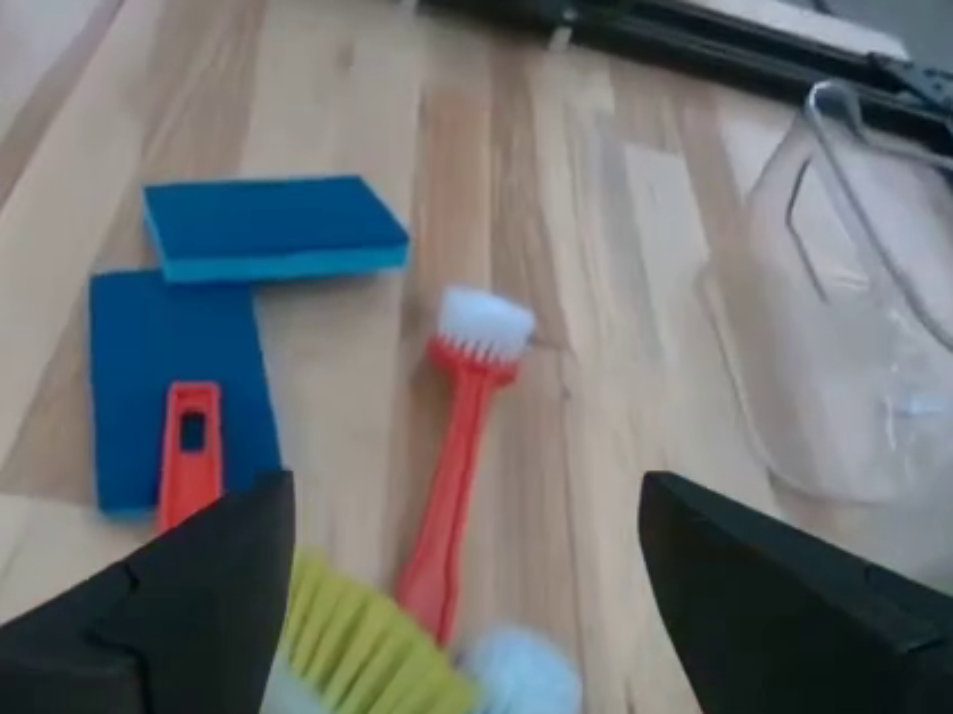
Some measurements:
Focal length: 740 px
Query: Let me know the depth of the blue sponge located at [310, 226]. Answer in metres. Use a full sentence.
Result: The estimated depth of the blue sponge located at [310, 226] from the camera is 0.33 metres.
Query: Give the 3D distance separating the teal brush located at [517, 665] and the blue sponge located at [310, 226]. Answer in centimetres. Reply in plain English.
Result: Straight-line distance, the teal brush located at [517, 665] to the blue sponge located at [310, 226]: 20 centimetres.
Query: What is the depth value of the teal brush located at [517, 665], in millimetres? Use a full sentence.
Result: The distance from the camera to the teal brush located at [517, 665] is 223 millimetres.
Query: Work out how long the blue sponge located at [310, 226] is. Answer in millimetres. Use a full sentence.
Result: The estimated length of the blue sponge located at [310, 226] is 107 millimetres.
